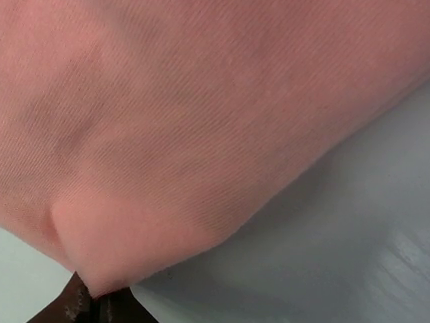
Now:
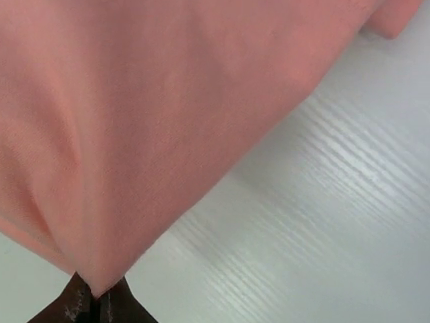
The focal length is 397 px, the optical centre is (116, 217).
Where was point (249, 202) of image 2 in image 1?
[388, 275]
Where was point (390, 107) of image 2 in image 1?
out of view
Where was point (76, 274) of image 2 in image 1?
on the gripper
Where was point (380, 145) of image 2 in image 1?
out of view
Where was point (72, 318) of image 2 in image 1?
on the gripper
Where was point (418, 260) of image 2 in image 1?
out of view
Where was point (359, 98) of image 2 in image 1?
out of view
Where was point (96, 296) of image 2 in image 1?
on the gripper
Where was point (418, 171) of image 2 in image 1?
out of view
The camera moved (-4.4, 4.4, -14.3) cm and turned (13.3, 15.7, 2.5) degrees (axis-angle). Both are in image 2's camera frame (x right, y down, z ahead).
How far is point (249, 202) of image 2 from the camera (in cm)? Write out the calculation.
Same point in image 1: (388, 275)
Lens distortion: too large to triangulate
Estimated depth ≈ 24.4 cm
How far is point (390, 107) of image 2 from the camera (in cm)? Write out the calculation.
Same point in image 1: out of view, so can't triangulate
Estimated depth ≈ 20.6 cm
